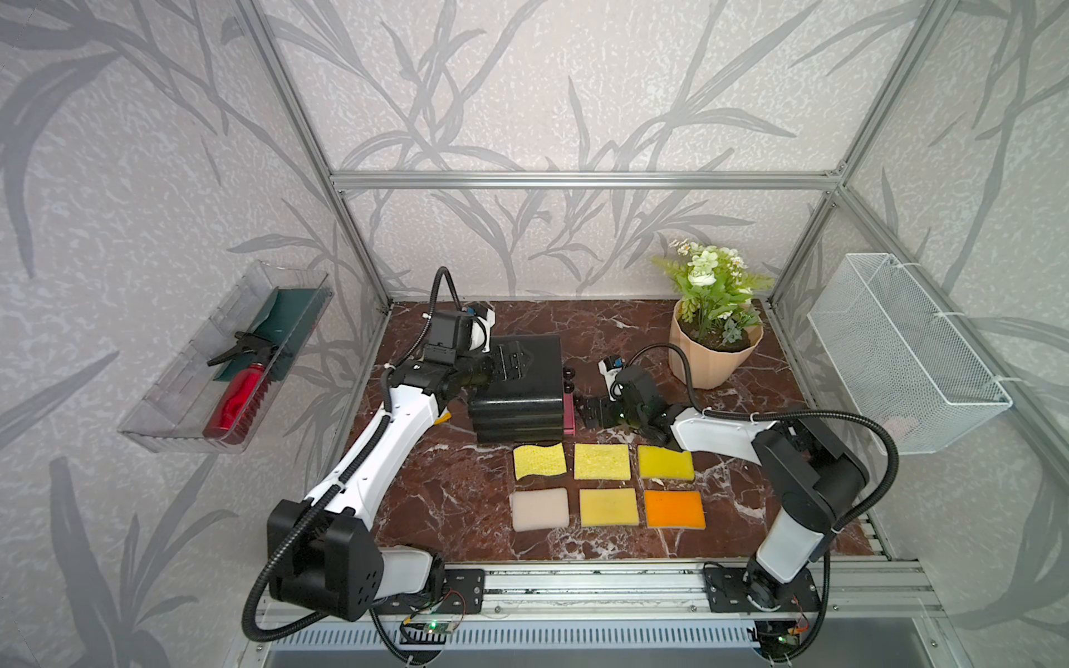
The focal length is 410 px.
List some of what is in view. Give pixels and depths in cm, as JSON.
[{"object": "wavy yellow cloth sponge", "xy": [529, 460], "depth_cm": 89.4}, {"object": "yellow cellulose sponge", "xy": [591, 461], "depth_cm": 90.1}, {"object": "orange foam sponge", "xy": [665, 509], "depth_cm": 84.2}, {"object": "pale yellow foam sponge", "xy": [599, 506], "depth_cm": 83.3}, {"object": "white wire mesh basket", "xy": [916, 377], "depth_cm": 63.7}, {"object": "green artificial plant", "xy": [707, 280], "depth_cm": 85.2}]
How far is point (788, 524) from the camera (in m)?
0.549
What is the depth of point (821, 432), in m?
0.508
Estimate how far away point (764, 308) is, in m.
1.224
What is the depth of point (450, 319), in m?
0.619
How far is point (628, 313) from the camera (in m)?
1.201
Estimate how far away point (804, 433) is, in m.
0.534
